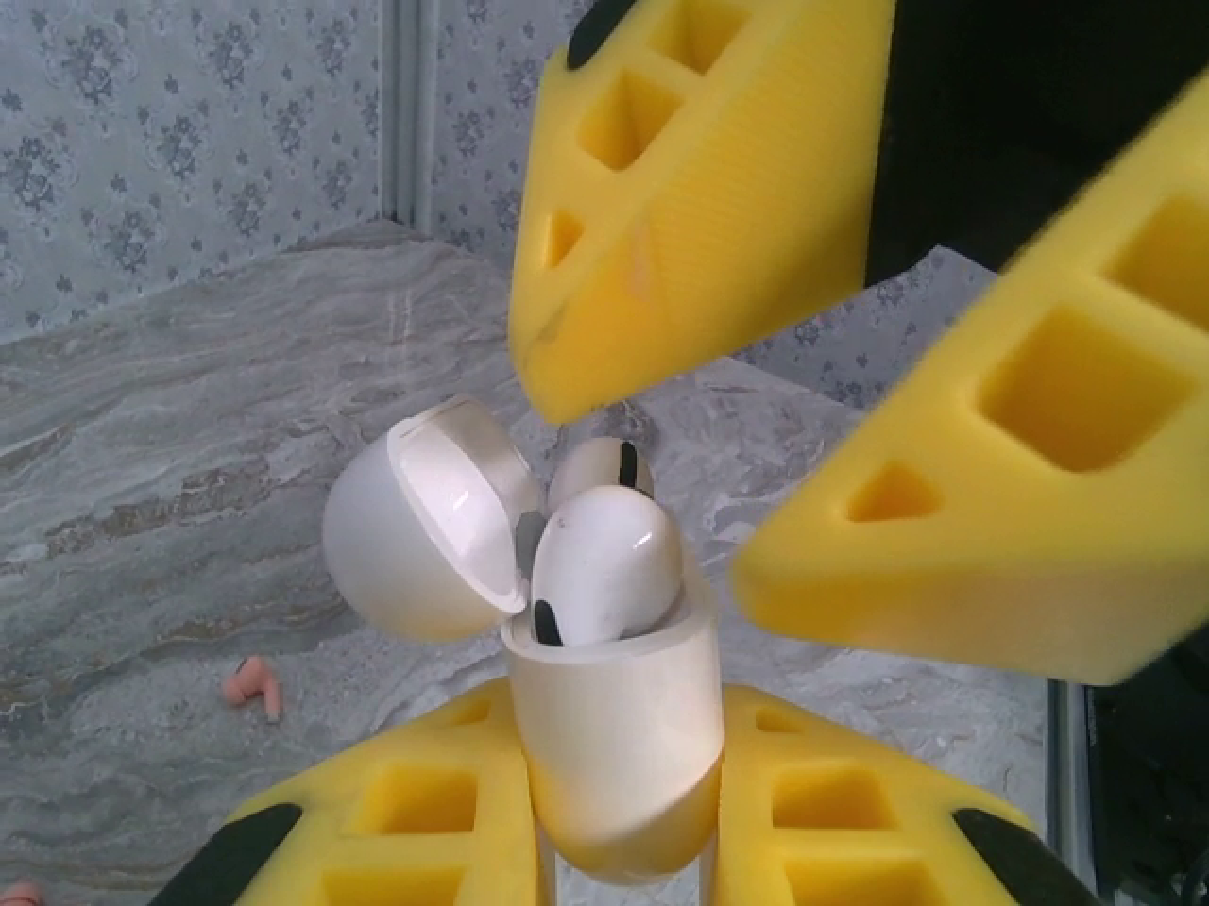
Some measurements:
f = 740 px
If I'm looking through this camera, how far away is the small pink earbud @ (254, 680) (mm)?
It's 335 mm away.
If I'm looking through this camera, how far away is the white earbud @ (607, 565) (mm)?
It's 69 mm away.
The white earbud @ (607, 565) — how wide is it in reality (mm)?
Best guess: 14 mm.
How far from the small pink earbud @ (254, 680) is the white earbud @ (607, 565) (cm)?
Straight line: 33 cm.
